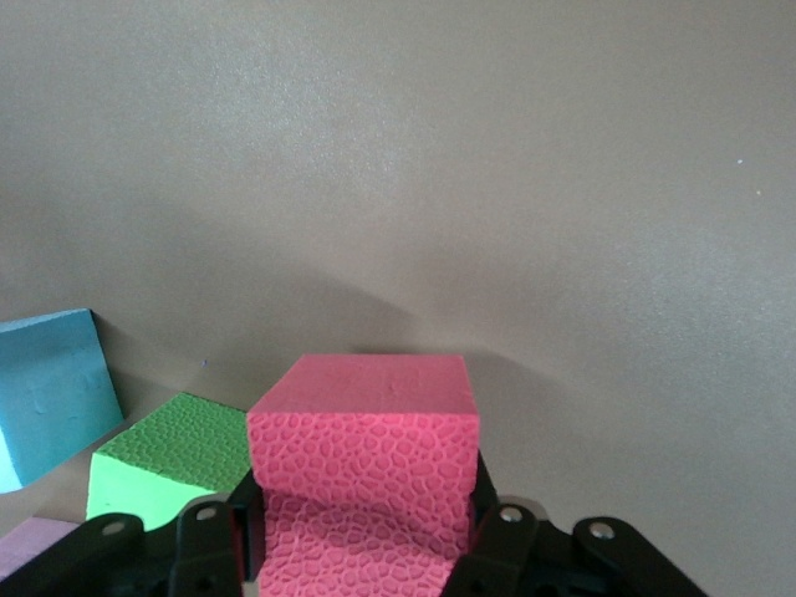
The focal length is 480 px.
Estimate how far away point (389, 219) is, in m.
0.204
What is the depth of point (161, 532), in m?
0.114
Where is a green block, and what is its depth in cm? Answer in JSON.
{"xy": [187, 453], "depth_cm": 19.2}
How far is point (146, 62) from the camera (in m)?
0.201
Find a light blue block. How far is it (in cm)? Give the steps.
Position in the image: (59, 404)
Edge pixels: (61, 312), (61, 462)
Size in pixels = 462 - 312 = 150 px
Physical size: about 6.4 cm
Depth = focal length * physical size / size in pixels = 480 * 6.4 / 150 = 20.5 cm
